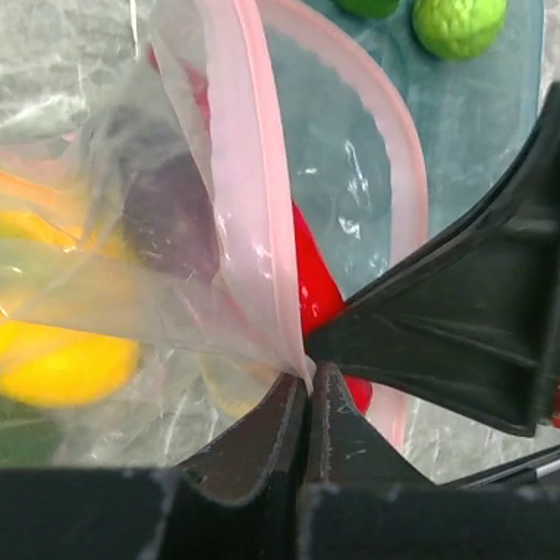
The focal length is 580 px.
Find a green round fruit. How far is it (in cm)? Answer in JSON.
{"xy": [461, 8], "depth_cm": 45.4}
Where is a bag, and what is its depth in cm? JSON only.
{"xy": [109, 288], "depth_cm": 27.0}
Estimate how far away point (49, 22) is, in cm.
34.2
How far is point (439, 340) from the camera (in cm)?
18.2
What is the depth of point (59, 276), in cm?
27.0
